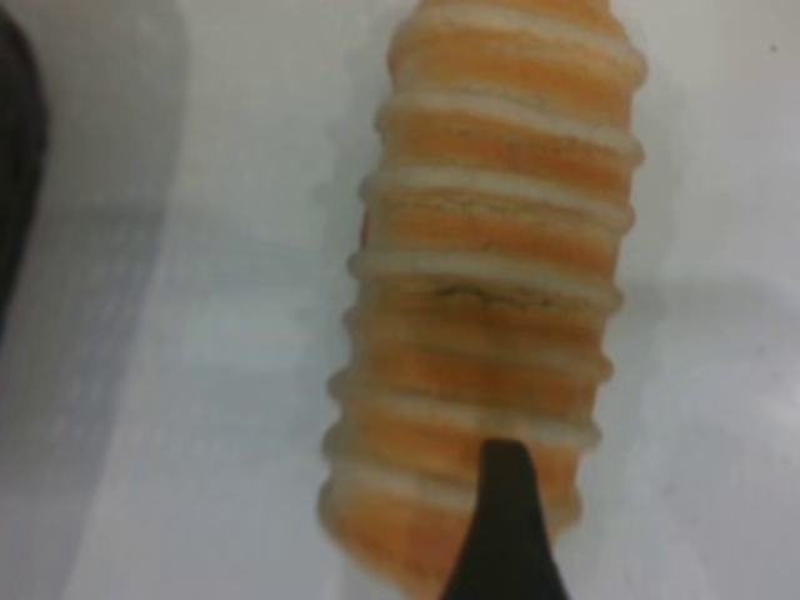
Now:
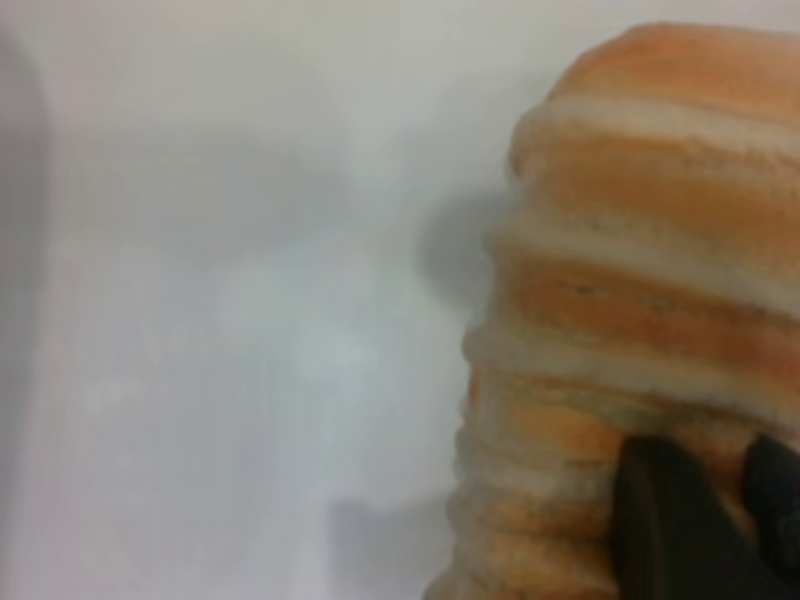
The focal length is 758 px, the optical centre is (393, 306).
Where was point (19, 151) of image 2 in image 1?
[145, 80]
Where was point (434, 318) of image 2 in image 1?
hidden
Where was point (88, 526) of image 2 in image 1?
[185, 393]
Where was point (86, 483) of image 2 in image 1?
[186, 356]
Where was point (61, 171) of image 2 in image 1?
[179, 97]
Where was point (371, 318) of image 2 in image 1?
hidden
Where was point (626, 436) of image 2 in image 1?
moved
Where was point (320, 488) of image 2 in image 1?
hidden
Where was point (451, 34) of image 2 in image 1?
out of view
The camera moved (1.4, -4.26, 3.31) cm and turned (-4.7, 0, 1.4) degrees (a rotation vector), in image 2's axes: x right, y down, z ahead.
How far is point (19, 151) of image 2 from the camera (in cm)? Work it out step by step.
In image 1: (145, 80)
Lens distortion: small
Corrected for the turn = (145, 80) rotated by (4.7, 0, -1.4) degrees = (132, 17)
Disparity in y = 17 - 151 = -134 px
Pixels from centre = 17 - 306 = -289 px
Depth = (focal length · move down - pixels from centre · move ahead) / disparity = (758 · (-4.26) - (-289) · 3.31) / (-134) = (-3229.08 - (-956.59)) / (-134) = -2272.49 / (-134) = 17.0 cm
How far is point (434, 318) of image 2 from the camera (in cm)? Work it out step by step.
In image 1: hidden, so can't triangulate
Estimated depth ≈ 17.1 cm
